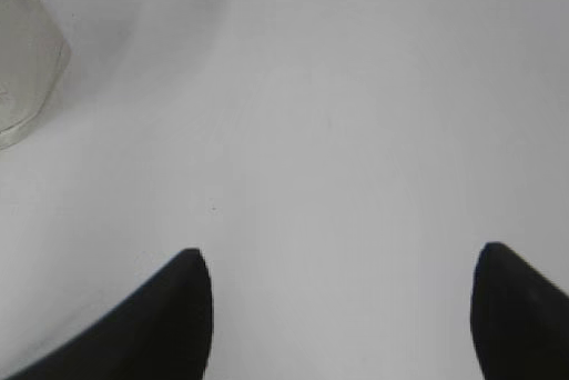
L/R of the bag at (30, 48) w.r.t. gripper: Left
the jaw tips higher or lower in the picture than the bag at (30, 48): Lower
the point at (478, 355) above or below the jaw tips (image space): Below
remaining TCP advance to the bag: 29 centimeters
